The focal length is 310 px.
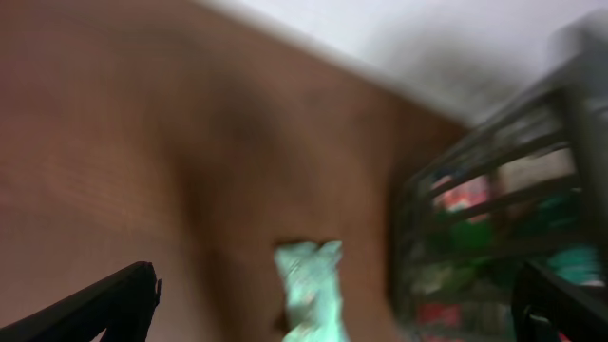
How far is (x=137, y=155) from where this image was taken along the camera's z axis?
348mm

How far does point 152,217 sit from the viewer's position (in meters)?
0.33

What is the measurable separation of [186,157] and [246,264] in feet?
0.48

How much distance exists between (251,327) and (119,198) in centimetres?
19.6

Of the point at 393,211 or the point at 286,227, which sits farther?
the point at 393,211

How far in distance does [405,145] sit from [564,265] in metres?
0.34

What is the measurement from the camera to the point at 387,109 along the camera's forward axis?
1.737 feet

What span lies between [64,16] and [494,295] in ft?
1.67

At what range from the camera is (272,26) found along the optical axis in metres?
0.48

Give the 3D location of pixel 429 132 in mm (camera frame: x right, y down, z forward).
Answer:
(220, -70, 549)

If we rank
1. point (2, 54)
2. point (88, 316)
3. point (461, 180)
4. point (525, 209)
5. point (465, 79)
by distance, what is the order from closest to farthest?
point (88, 316)
point (525, 209)
point (461, 180)
point (2, 54)
point (465, 79)

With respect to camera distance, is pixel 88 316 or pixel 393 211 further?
pixel 393 211

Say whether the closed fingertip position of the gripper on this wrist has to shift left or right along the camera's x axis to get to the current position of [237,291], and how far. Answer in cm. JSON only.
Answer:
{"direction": "left", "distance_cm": 7.4}

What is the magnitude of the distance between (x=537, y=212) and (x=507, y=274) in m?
0.18

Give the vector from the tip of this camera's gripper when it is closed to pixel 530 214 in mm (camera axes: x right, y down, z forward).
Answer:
(163, -3, 126)

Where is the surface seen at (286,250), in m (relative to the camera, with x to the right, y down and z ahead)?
(-0.024, 0.091, 0.359)

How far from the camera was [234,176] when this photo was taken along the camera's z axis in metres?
0.38

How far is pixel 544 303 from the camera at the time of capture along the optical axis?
0.231ft

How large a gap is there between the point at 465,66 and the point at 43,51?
1.871ft

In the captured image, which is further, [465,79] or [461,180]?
[465,79]

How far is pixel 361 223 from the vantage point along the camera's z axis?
426mm

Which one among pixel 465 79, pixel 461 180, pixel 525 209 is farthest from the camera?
pixel 465 79

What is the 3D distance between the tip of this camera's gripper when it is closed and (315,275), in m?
0.25

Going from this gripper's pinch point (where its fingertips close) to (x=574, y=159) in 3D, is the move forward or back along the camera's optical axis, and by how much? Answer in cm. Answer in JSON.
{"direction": "forward", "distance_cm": 10.1}

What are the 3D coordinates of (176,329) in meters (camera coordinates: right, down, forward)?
(-0.128, 0.155, 0.301)

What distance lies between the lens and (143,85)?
1.253 feet

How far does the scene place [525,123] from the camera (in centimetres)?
23.9
